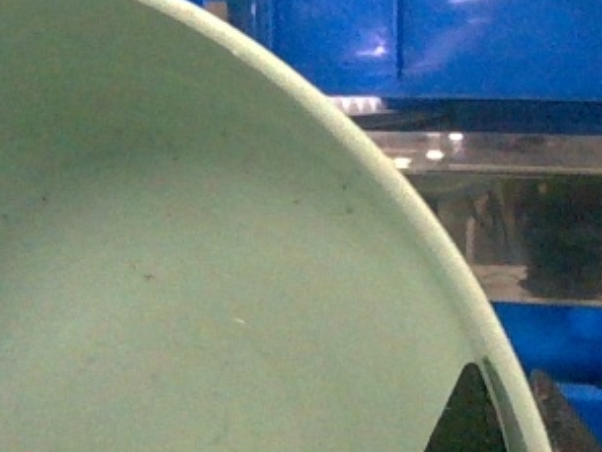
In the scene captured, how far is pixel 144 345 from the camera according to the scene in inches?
4.64

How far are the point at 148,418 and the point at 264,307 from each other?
0.081 feet

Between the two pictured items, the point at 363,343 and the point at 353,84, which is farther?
the point at 353,84

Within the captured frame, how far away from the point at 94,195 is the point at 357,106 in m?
0.54

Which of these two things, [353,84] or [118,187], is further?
[353,84]

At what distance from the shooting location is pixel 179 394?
117 millimetres

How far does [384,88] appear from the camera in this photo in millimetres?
650

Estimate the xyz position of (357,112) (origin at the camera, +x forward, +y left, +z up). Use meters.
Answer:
(0.638, -0.046, 0.089)

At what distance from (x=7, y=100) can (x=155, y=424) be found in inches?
1.88

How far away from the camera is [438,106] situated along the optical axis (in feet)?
2.12

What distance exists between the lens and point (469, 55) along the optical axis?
24.63 inches

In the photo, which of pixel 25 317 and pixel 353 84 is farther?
pixel 353 84

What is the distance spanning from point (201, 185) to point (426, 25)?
55.6 cm

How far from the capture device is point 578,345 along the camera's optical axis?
3.204ft

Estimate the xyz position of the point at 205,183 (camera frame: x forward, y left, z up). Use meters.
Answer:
(0.108, 0.012, 0.006)

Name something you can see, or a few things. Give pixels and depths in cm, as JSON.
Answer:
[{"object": "green bowl", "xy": [69, 373], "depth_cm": 12.2}]

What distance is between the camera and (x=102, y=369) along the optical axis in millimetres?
120

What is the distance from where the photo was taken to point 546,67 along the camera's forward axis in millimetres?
607
